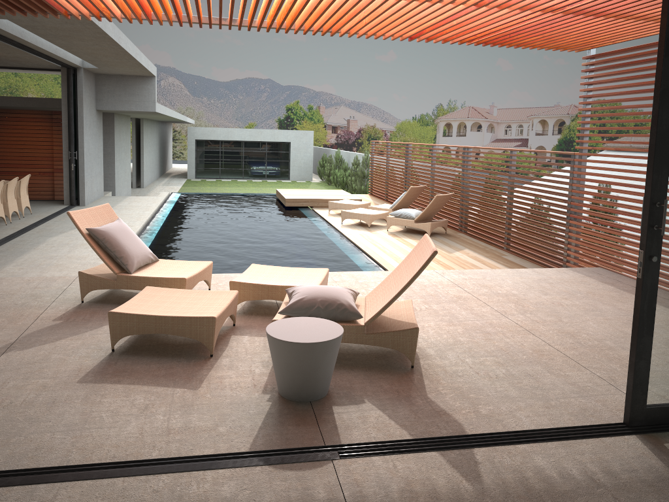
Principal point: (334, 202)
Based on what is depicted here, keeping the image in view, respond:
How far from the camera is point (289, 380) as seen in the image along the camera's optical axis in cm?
339

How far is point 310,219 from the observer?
42.1 ft

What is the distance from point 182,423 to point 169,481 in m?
0.56

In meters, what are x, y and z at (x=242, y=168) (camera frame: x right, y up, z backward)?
(-5.03, 1.84, -31.61)

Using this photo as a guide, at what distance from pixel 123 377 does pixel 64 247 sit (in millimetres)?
6118

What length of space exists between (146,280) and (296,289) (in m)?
1.57

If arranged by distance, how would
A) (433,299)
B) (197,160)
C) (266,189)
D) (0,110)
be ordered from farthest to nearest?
(197,160)
(266,189)
(0,110)
(433,299)

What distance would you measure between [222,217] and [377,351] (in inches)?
352

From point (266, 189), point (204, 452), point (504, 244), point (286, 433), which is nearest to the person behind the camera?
point (204, 452)

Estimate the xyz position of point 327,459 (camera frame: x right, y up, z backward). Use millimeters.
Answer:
(-33, -1237, -2778)

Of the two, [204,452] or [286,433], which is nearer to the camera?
[204,452]

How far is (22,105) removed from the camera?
14.7 m

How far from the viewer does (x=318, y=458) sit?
279 cm

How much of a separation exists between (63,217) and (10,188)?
1.30 metres

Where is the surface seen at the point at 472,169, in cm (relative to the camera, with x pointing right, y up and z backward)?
(266, 63, -1111)

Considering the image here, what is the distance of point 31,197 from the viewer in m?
17.8

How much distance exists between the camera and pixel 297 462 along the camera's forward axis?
2.75 meters

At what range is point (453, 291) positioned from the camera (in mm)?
6012

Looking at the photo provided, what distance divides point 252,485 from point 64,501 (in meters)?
0.78

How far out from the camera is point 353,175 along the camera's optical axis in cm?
2438

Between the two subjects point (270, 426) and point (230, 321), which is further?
point (230, 321)

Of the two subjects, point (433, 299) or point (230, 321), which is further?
point (433, 299)

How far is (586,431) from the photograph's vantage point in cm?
316
